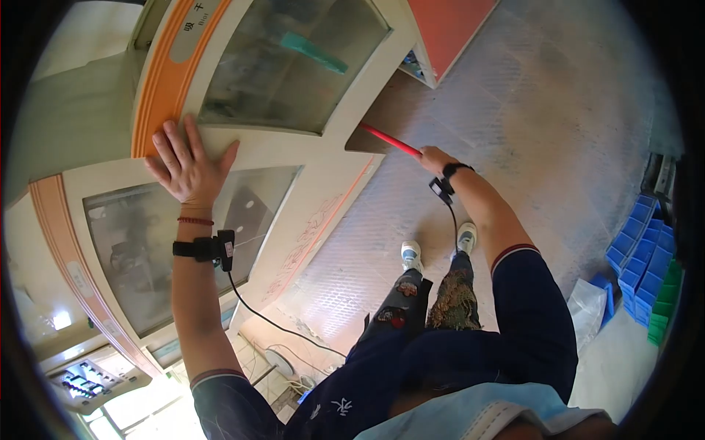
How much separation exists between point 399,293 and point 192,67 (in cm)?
77.0

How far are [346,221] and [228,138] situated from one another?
1119 mm

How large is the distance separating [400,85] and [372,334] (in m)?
1.12

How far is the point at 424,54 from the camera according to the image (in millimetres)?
552

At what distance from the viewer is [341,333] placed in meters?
1.65

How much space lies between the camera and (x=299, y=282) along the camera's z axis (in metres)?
1.66

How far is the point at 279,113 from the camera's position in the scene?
0.45 meters

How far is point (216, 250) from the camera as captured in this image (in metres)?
0.32

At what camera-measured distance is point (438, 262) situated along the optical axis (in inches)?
45.91

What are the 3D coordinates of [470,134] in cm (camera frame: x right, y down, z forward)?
(62.1, -39.0, 95.7)

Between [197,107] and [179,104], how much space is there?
27mm

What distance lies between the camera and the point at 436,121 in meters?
1.02

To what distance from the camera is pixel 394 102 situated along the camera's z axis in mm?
1059

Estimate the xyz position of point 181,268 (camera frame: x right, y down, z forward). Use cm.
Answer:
(-23.9, 8.1, 25.7)

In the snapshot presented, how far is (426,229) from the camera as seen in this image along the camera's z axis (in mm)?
1188

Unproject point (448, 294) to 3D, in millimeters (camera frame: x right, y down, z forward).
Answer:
(317, 257, 619)

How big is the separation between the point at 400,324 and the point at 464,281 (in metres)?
0.27
